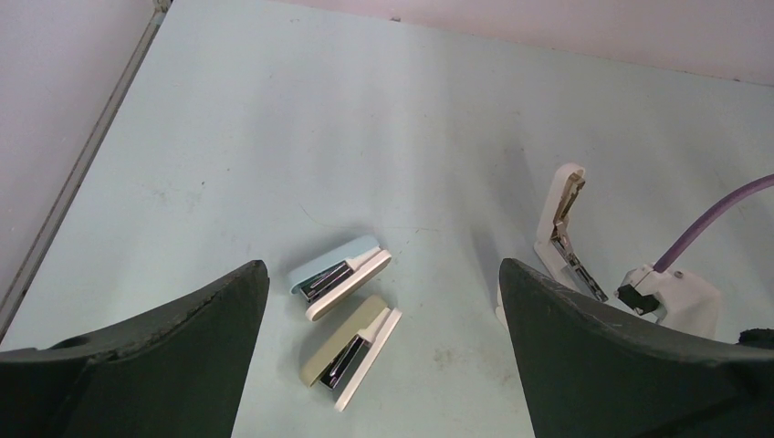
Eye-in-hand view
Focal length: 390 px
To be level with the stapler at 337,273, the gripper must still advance 4.9 inches.
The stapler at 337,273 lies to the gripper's left.
